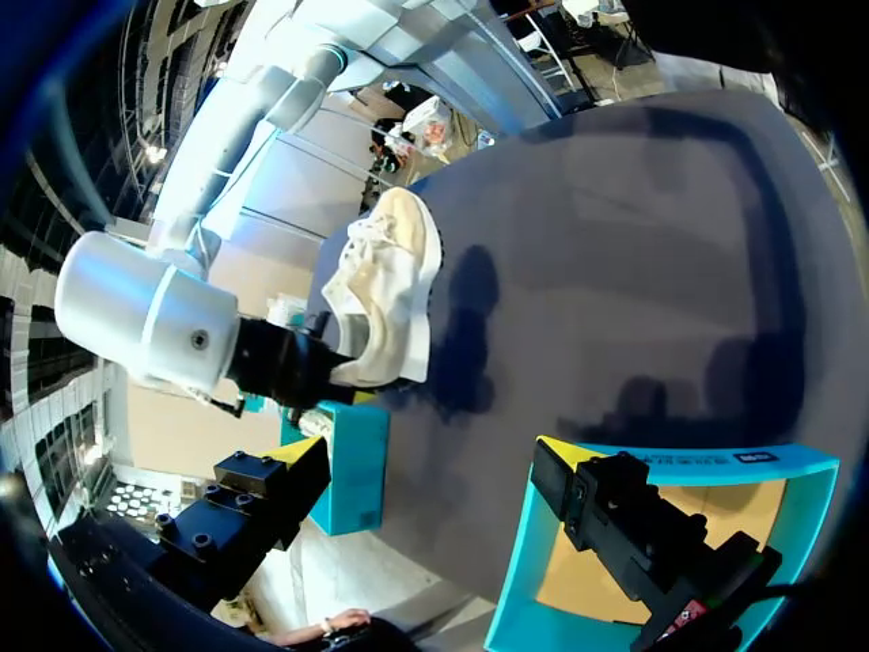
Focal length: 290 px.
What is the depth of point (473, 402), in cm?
48.6
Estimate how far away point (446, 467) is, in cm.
49.3
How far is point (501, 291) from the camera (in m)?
0.493
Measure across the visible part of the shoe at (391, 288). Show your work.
Physical size ≈ 12.7 cm
Edge pixels: (330, 281), (428, 293)
Size in the image = √((428 - 330)² + (293 - 281)²) = 99 px
